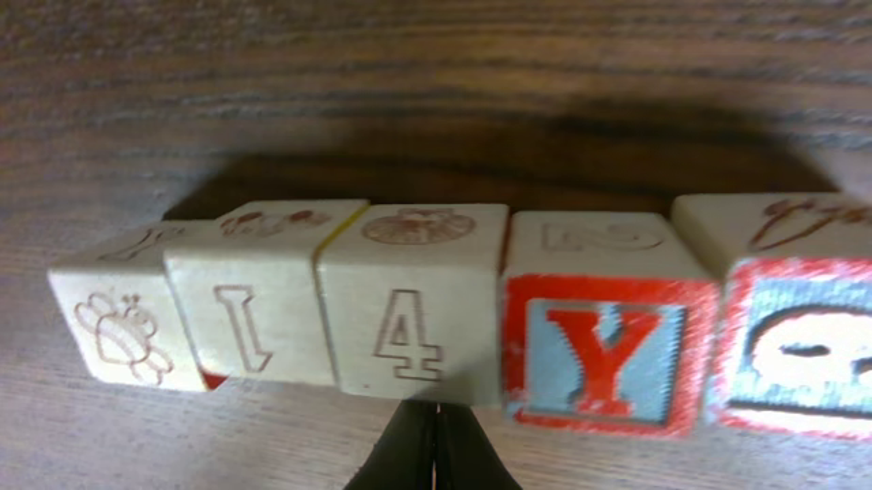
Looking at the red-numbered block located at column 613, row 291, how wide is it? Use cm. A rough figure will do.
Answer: 3cm
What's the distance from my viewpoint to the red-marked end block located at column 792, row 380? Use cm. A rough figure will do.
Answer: 6cm
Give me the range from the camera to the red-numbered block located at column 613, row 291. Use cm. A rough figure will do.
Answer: 6cm
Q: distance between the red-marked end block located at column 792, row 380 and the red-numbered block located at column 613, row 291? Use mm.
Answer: 29mm
